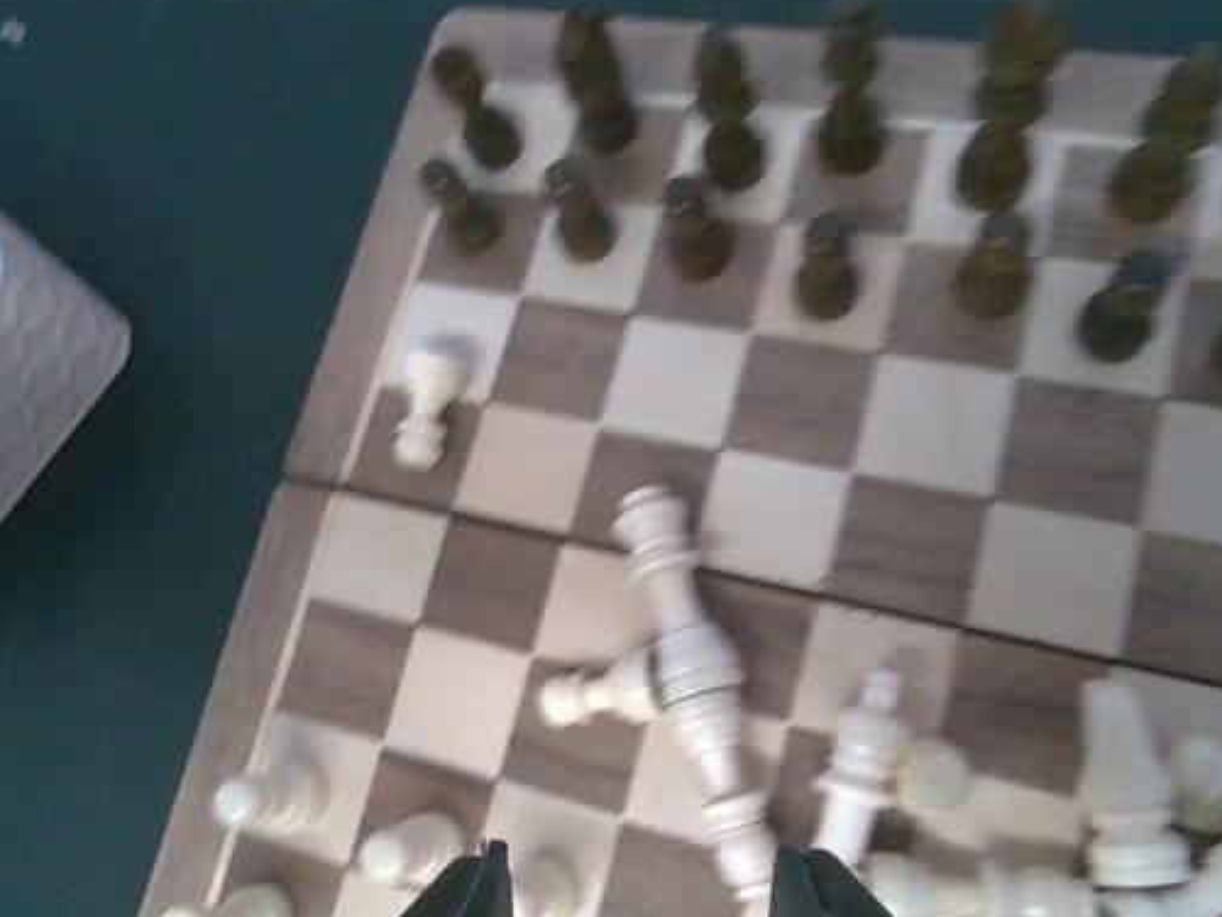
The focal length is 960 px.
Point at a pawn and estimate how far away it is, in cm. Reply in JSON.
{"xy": [1115, 326], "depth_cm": 19.9}
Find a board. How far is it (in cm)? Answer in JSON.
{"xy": [995, 514], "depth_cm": 20.7}
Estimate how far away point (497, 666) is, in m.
0.23
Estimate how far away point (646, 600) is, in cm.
22.1
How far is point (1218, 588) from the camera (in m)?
0.19
